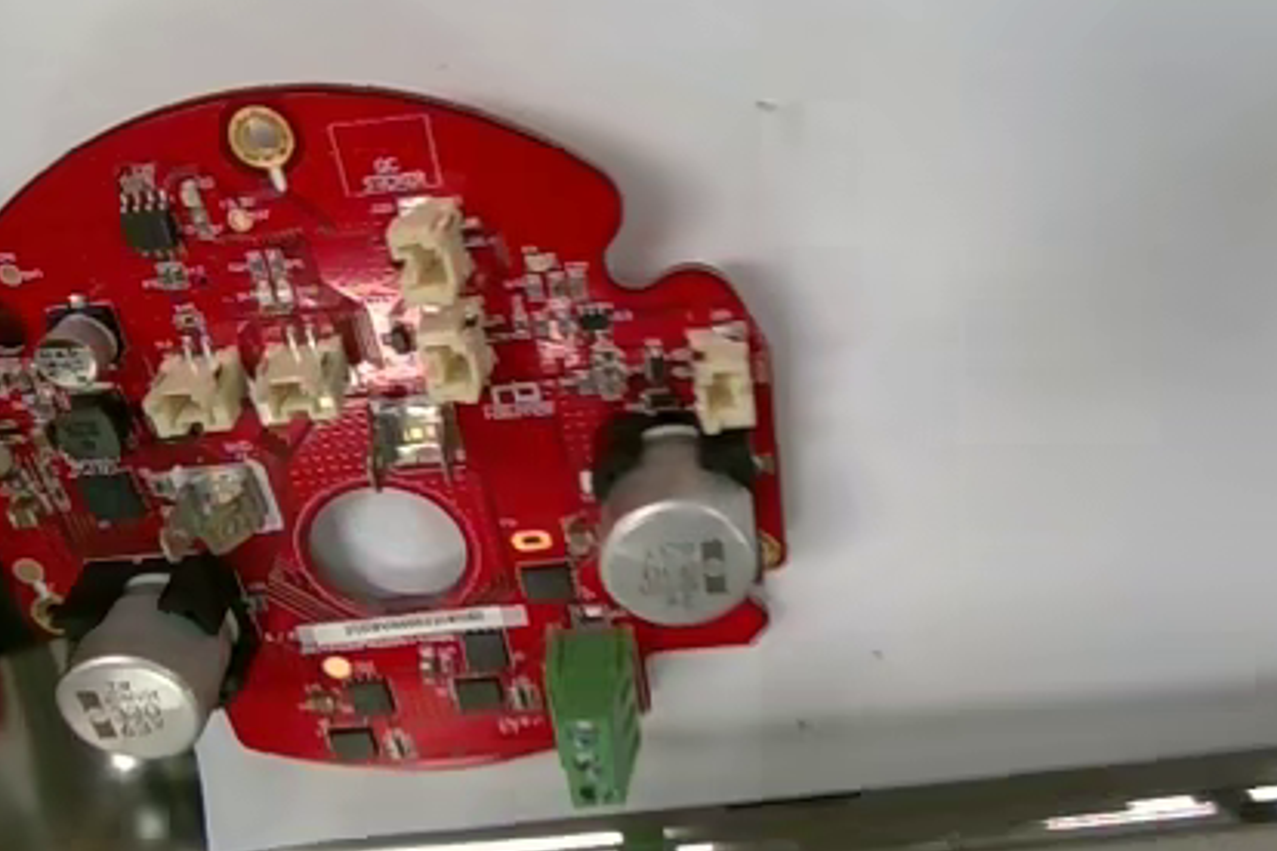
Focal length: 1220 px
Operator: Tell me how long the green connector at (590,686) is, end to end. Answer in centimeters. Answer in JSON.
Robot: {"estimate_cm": 2.1}
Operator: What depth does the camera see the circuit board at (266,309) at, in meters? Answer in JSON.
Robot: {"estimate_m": 0.123}
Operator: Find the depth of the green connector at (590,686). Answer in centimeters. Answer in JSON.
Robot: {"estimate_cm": 14.2}
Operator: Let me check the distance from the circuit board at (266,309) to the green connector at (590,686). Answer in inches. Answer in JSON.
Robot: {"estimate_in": 2.2}
